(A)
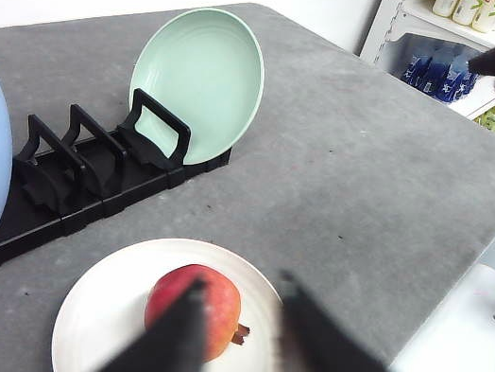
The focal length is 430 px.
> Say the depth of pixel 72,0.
33.6 inches
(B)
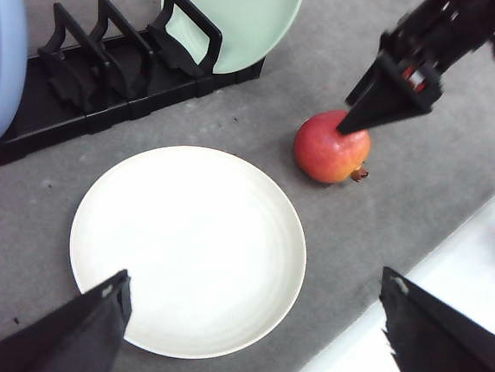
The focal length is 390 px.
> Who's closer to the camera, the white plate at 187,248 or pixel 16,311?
pixel 16,311
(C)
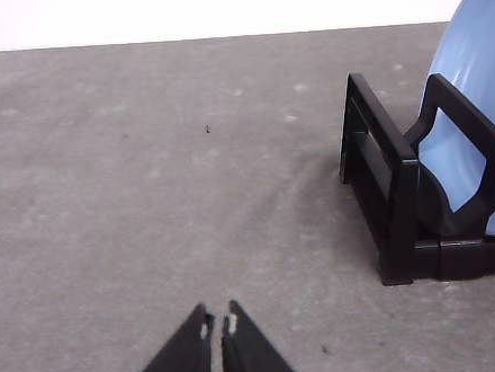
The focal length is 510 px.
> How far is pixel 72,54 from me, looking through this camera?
26.7 inches
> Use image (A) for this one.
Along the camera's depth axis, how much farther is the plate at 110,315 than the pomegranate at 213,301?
11.0 inches
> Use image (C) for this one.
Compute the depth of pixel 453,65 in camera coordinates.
15.0 inches
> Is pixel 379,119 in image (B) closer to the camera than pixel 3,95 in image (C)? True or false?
true
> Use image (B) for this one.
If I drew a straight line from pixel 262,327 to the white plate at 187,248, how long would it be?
3.8 inches
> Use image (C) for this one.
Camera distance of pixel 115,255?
12.6 inches
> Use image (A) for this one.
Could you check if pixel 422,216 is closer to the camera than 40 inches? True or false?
true
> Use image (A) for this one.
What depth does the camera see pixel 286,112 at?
29.2 inches
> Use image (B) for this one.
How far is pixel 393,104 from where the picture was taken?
13.9 inches
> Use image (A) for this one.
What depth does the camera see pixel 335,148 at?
27.3 inches
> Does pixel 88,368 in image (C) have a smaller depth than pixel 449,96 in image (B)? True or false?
true
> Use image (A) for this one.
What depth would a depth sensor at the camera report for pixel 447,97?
68.6 inches
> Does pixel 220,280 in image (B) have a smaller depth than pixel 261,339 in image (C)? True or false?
false
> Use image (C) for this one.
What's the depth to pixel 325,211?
13.8 inches
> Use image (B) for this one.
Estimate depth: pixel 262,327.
12.8 inches
